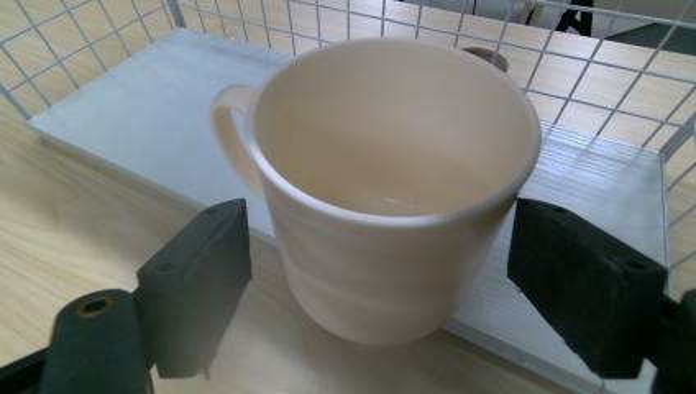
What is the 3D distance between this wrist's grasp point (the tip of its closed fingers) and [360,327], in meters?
0.04

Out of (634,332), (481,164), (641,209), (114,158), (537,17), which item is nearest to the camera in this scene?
(634,332)

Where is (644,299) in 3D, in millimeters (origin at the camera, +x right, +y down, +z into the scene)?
(55, 19, 66)

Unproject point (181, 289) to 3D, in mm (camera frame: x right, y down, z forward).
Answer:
(-30, 17, 65)

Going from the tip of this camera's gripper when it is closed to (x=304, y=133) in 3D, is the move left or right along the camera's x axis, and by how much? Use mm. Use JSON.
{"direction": "left", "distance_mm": 23}

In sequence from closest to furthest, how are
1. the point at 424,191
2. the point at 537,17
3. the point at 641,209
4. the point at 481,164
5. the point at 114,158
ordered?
the point at 481,164 < the point at 424,191 < the point at 641,209 < the point at 114,158 < the point at 537,17

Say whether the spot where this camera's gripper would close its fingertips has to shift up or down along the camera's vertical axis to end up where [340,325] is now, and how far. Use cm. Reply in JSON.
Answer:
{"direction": "down", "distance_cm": 3.7}

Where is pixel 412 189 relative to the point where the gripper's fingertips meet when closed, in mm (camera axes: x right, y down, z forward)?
(22, -12, 53)

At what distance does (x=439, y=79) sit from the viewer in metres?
0.11

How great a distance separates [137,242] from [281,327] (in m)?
0.10

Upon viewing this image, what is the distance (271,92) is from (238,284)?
49 millimetres

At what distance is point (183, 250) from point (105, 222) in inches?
7.09

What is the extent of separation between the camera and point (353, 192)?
0.17 m

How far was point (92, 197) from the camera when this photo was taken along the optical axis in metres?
0.23

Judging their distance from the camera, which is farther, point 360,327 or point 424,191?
point 424,191

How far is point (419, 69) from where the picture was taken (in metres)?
0.11

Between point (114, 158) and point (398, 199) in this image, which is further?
point (114, 158)

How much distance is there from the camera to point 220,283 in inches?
3.15

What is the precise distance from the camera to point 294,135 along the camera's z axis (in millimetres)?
115

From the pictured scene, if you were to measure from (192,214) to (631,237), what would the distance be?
23.9 cm

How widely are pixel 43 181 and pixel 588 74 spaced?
16.36 inches

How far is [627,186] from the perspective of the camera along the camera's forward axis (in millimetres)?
199

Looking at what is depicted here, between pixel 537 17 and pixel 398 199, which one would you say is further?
pixel 537 17

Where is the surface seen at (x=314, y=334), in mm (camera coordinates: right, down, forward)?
(-15, 64, 168)

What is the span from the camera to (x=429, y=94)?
11.7 centimetres

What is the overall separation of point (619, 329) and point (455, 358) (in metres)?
0.10

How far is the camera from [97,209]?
21.9 cm
